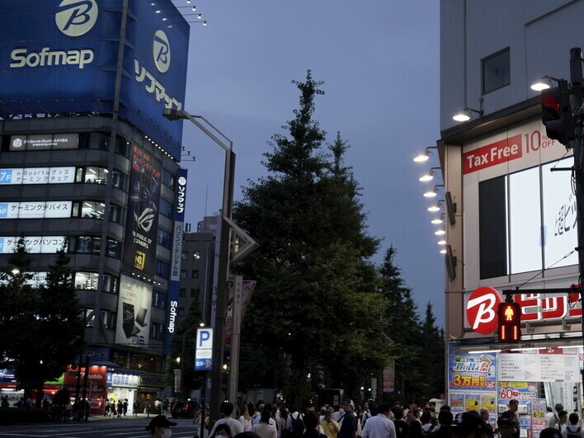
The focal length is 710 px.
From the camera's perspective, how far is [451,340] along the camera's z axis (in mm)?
20278

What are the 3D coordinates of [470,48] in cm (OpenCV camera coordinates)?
(543, -519, 2141)

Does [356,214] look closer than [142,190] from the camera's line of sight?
Yes

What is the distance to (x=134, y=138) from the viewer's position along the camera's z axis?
75649 mm

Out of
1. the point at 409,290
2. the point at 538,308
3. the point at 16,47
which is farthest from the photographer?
the point at 16,47

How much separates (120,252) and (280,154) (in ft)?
144

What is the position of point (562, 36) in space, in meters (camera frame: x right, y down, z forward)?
(7.12, -4.79, 18.36)

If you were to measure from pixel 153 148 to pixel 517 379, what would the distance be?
66.8m

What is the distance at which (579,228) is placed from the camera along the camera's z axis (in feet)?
33.0

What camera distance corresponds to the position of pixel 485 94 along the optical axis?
2058 centimetres

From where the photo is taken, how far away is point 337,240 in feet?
104

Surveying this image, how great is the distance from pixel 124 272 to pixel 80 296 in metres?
5.38

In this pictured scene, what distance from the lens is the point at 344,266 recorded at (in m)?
30.8

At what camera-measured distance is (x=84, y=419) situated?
5427cm

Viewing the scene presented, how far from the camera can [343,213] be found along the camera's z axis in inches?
1289

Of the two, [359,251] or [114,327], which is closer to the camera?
[359,251]

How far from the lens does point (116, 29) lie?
7435cm

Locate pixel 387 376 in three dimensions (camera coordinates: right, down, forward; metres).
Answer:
(4.32, 7.14, 32.00)

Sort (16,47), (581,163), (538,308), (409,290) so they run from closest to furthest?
(581,163) → (538,308) → (409,290) → (16,47)

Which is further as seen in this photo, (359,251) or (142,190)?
(142,190)

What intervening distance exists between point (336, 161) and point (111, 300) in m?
40.9

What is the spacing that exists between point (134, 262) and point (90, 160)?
38.2 ft

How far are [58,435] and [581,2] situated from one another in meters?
29.4
